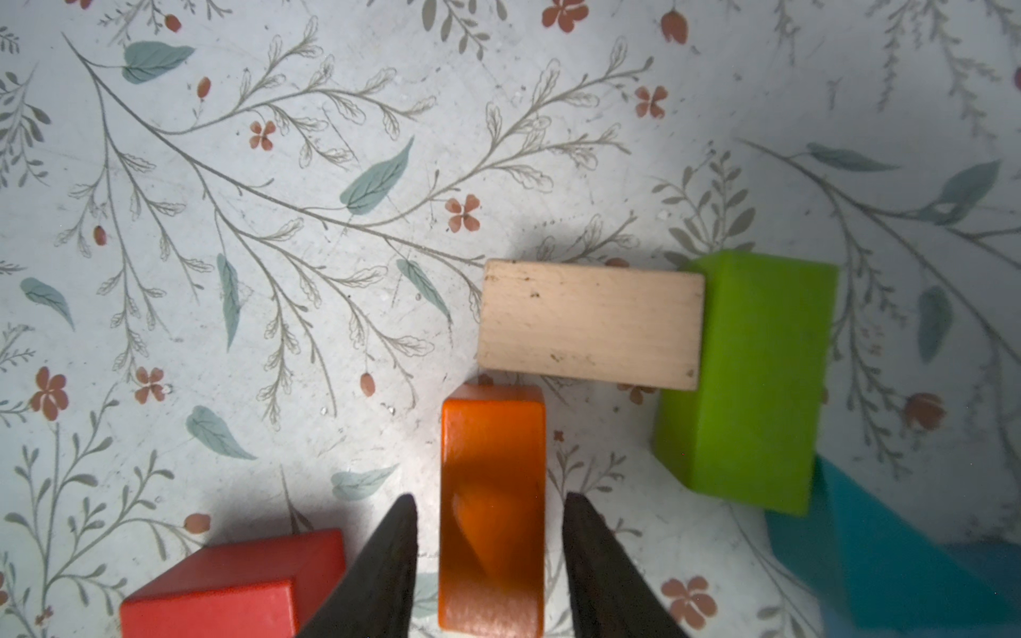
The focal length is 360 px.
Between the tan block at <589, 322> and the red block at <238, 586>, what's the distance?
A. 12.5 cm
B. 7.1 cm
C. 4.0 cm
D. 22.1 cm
A

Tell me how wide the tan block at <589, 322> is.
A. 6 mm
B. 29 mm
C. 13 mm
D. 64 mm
B

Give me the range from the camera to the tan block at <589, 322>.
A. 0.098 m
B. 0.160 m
A

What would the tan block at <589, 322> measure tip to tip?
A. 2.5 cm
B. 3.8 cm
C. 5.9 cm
C

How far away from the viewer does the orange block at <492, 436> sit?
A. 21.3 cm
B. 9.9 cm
B

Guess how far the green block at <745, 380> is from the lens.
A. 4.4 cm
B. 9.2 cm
B

